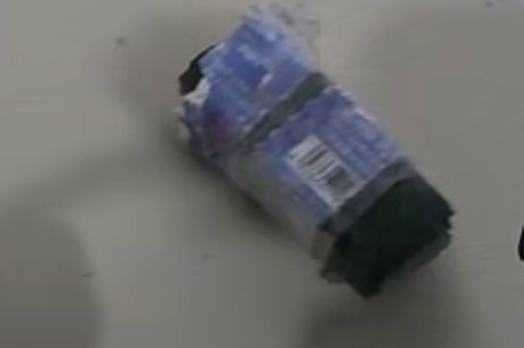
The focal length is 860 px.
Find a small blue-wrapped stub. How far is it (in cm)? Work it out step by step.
Location: (265, 119)
Opposite edges: (211, 50), (401, 269)
Size in the image = sqrt((401 - 211)**2 + (269 - 50)**2) = 290 px
True size ~ 3.6 cm
Depth = focal length * true size / size in the image = 860 * 3.6 / 290 = 10.7 cm
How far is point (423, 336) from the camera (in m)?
0.11
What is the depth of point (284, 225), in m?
0.12
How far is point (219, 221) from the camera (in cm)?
11.8
